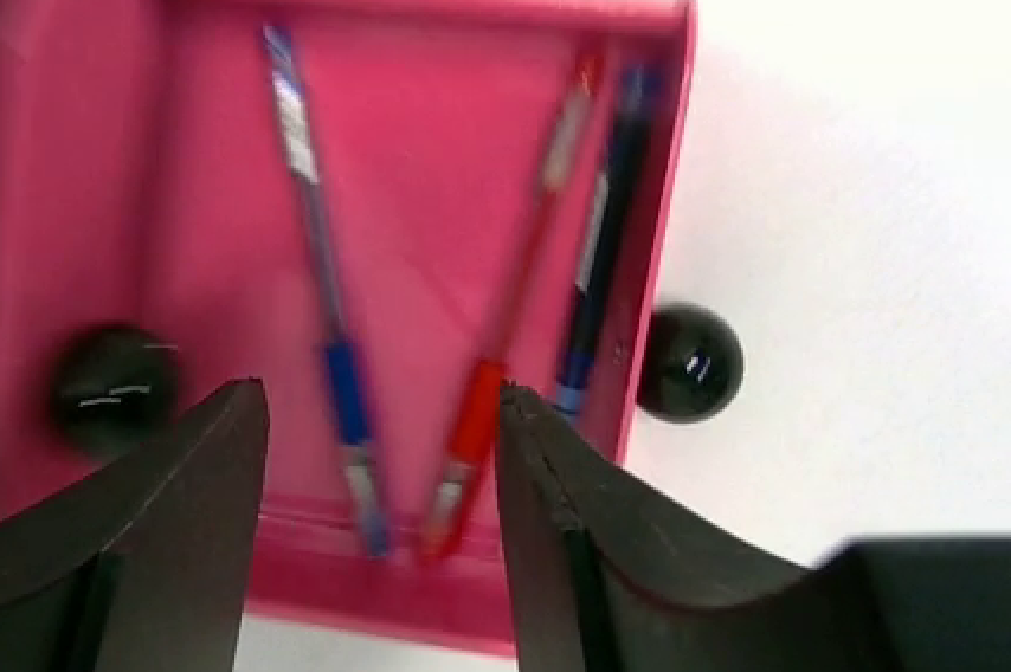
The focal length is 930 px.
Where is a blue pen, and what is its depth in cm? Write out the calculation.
Position in the image: (353, 431)
Edge pixels: (278, 26), (377, 557)
Span in the image = sqrt((377 - 278)^2 + (557 - 26)^2) = 540 px
Actual span ≈ 15.5 cm
Depth = focal length * actual span / span in the image = 930 * 15.5 / 540 = 26.7 cm
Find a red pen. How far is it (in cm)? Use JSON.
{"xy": [469, 443], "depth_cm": 26.7}
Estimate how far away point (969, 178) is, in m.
0.232
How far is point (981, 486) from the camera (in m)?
0.250
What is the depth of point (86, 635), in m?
0.074
